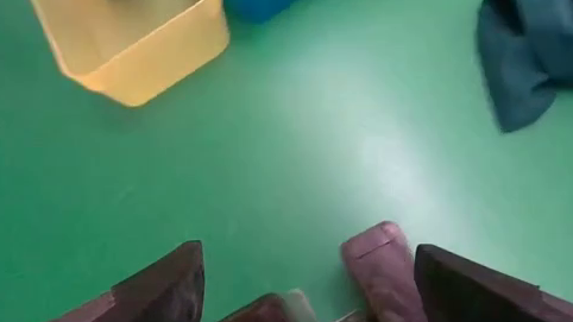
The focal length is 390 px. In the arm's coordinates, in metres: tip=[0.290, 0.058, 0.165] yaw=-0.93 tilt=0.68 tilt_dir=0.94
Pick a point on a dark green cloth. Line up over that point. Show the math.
Dark green cloth: at (562, 24)
Spot straight below the gripper: (345, 287)
Error right in the image ≈ 0.147 m
Error up in the image ≈ 0.160 m
Image right, in the arm's axes = (cos(yaw), sin(yaw)) = (cos(-0.93), sin(-0.93)) = (0.598, -0.802)
Image up, in the arm's axes = (-sin(yaw), cos(yaw)) = (0.802, 0.598)
Move = error right × image right + error up × image up = 0.147 × (0.598, -0.802) + 0.160 × (0.802, 0.598) = (0.216, -0.022) m
Goal = tip + move = (0.290, 0.058) + (0.216, -0.022) = (0.506, 0.036) m
Length of the move = √(0.216² + (-0.022)²) = 0.217 m
Already lined up (within 0.02 m)? 0.217 ≥ 0.02, so no
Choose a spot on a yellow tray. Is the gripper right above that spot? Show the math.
Yellow tray: at (158, 13)
Spot straight below the gripper: (345, 287)
Error right in the image ≈ -0.157 m
Error up in the image ≈ 0.246 m
Image right, in the arm's axes = (cos(yaw), sin(yaw)) = (cos(-0.93), sin(-0.93)) = (0.598, -0.802)
Image up, in the arm's axes = (-sin(yaw), cos(yaw)) = (0.802, 0.598)
Move = error right × image right + error up × image up = -0.157 × (0.598, -0.802) + 0.246 × (0.802, 0.598) = (0.103, 0.273) m
Goal = tip + move = (0.290, 0.058) + (0.103, 0.273) = (0.393, 0.331) m
Length of the move = √(0.103² + 0.273²) = 0.292 m
Lined up (within 0.02 m)? 0.292 ≥ 0.02, so no
